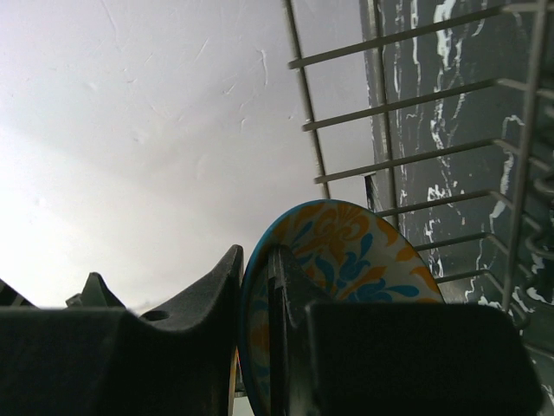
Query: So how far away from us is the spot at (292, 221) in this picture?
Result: Roughly 156 mm from the viewpoint.
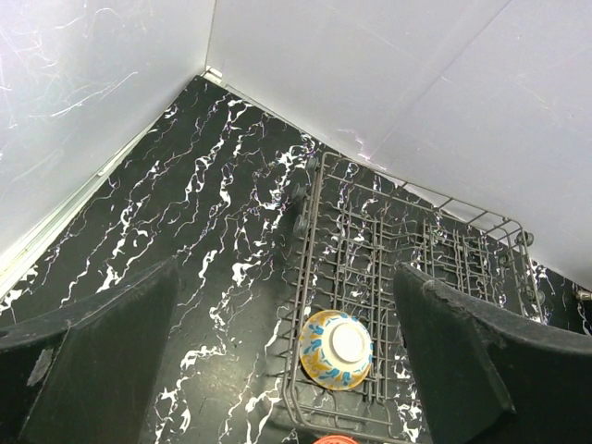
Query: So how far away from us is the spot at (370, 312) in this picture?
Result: Roughly 625 mm from the viewpoint.
